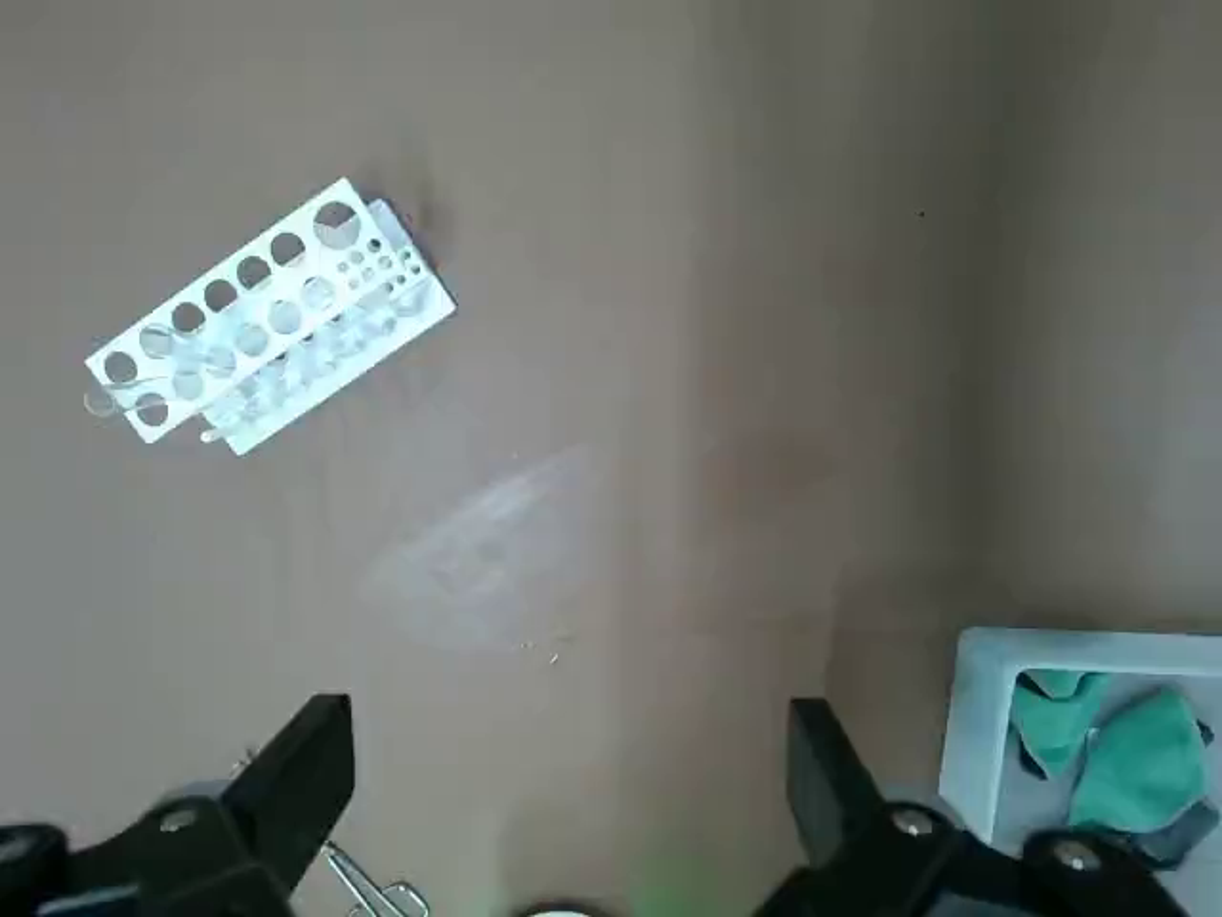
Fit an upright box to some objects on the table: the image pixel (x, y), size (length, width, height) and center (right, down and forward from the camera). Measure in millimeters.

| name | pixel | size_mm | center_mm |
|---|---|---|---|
| white test tube rack | [283, 323] | [225, 105, 98] | [-243, -94, 547] |

